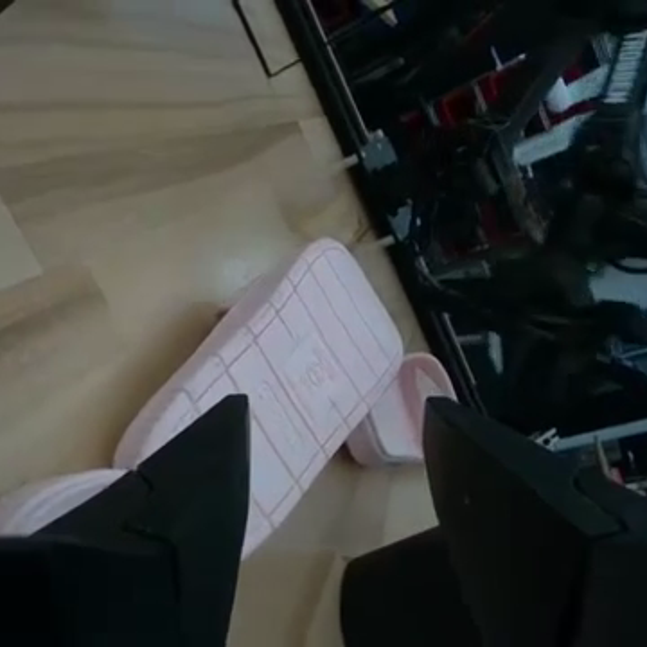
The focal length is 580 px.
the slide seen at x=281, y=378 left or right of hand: left
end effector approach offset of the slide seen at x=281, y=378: 0.158 m
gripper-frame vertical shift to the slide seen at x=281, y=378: 0.063 m down
